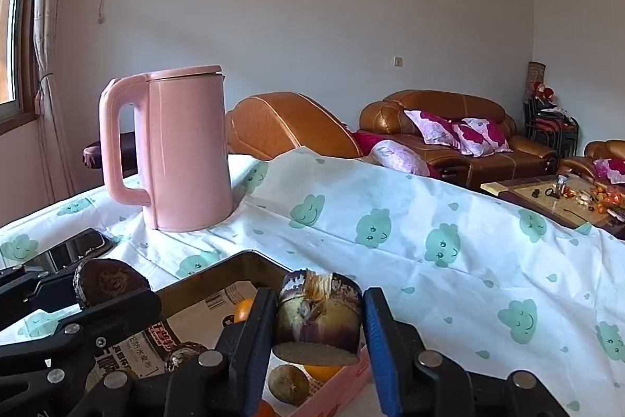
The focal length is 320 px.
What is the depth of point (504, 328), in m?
0.26
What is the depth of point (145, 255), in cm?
34.7
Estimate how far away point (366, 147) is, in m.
1.50
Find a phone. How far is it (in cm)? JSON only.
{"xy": [87, 244], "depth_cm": 34.2}
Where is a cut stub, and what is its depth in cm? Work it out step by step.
Position in the image: (319, 306)
Edges: (277, 313), (360, 322)
Apparent size = sqrt((360 - 277)^2 + (322 - 313)^2) = 83 px
Physical size: about 2.9 cm
Distance from the camera = focal length * physical size / apparent size = 320 * 2.9 / 83 = 11.2 cm
